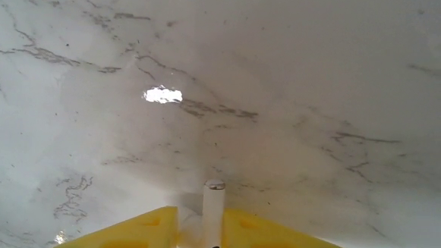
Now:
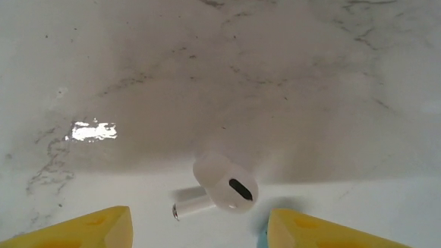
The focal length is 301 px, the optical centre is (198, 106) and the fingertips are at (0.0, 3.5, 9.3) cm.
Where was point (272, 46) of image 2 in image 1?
[253, 158]
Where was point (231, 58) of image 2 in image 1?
[213, 160]
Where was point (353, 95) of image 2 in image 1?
[343, 216]
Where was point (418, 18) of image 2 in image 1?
[426, 163]
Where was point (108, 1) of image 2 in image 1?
[101, 96]
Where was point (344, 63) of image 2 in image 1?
[334, 187]
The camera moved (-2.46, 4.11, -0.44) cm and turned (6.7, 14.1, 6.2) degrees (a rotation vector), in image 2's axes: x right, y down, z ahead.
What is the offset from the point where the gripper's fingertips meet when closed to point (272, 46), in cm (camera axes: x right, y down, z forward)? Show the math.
Same point in image 1: (253, 158)
Lens distortion: small
Corrected for the turn = (253, 158) rotated by (-6.7, -14.1, -6.2) degrees = (186, 192)
Parallax in y = 192 - 46 = 146 px
Pixels from centre = 192 - 106 = 86 px
Depth = (focal length × move down - pixels from centre × move ahead) / parallax = (301 × 4.11 - 86 × (-0.44)) / 146 = (1237.11 - (-37.84)) / 146 = 1274.95 / 146 = 8.7 cm
Right of the camera = (x - centre x) × depth / focal length = (272 - 198) × 8.7 / 301 = 2.1 cm
Down from the camera = (y - centre y) × depth / focal length = (46 - 106) × 8.7 / 301 = -1.7 cm
From the fingertips = (right, down, depth) - fingertips = (2.1, -1.7, 8.7) - (0.0, 3.5, 9.3) = (2.1, -5.2, -0.6) cm
Between the fingers? no
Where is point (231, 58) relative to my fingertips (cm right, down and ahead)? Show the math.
Same point in image 1: (213, 160)
Lens distortion: small
Corrected for the turn = (213, 160) rotated by (-6.7, -14.1, -6.2) degrees = (146, 201)
Parallax in y = 201 - 58 = 143 px
Pixels from centre = 201 - 106 = 95 px
Depth = (focal length × move down - pixels from centre × move ahead) / parallax = (301 × 4.11 - 95 × (-0.44)) / 143 = (1237.11 - (-41.8)) / 143 = 1278.91 / 143 = 8.9 cm
Right of the camera = (x - centre x) × depth / focal length = (231 - 198) × 8.9 / 301 = 1.0 cm
Down from the camera = (y - centre y) × depth / focal length = (58 - 106) × 8.9 / 301 = -1.4 cm
From the fingertips = (right, down, depth) - fingertips = (1.0, -1.4, 8.9) - (0.0, 3.5, 9.3) = (1.0, -4.9, -0.4) cm
Between the fingers? no
